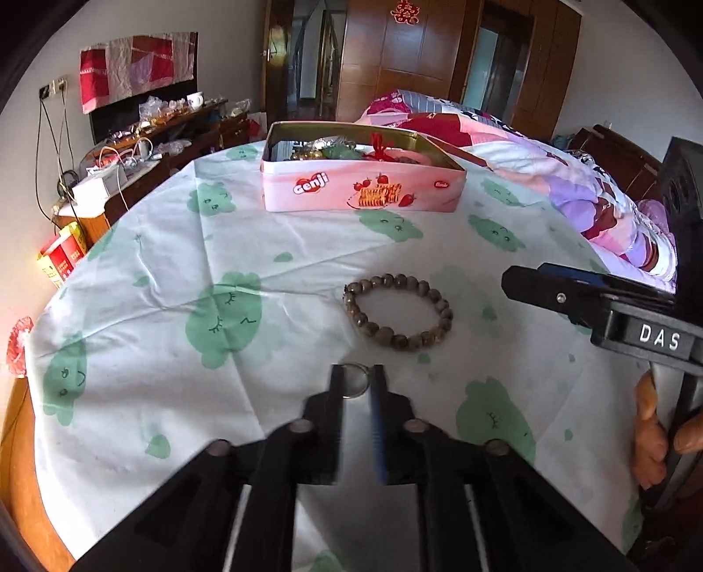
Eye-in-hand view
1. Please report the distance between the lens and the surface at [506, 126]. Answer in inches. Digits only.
54.5
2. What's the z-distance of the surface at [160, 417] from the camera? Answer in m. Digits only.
0.093
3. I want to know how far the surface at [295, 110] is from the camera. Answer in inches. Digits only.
124.9
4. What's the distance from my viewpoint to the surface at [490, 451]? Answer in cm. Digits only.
6.2
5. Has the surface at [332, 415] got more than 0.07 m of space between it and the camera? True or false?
True.
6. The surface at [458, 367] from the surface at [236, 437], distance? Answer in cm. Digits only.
11.8
